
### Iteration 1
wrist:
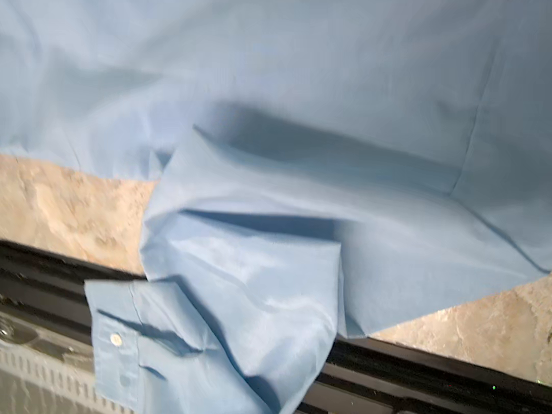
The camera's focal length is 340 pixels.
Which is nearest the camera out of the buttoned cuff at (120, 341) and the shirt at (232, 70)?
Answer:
the shirt

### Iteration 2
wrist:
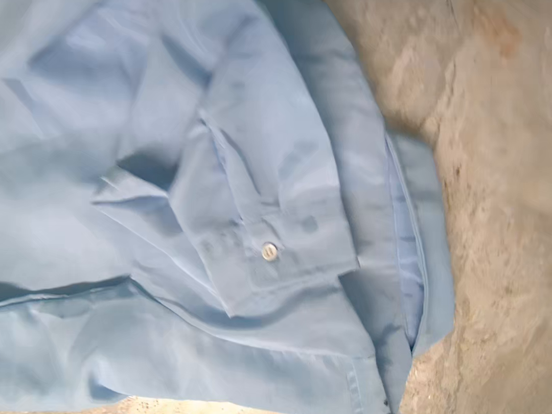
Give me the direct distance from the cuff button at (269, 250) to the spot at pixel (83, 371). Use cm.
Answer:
18.8 centimeters
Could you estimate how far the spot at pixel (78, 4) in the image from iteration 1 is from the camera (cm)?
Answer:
25.3 centimeters
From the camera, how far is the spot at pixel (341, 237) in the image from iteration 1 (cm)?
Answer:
23.3 centimeters
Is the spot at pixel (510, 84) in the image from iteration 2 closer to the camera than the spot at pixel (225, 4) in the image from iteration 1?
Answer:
no
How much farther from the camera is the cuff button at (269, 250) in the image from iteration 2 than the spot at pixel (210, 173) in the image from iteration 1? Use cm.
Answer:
5.6 centimeters
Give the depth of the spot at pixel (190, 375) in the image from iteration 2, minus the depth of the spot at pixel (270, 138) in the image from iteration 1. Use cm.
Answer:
3.9 centimeters
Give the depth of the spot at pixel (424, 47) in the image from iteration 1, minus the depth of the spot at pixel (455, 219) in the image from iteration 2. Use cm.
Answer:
-7.4 centimeters
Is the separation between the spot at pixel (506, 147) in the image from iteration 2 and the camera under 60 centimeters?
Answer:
yes
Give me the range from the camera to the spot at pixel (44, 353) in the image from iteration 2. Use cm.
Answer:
28.9 centimeters
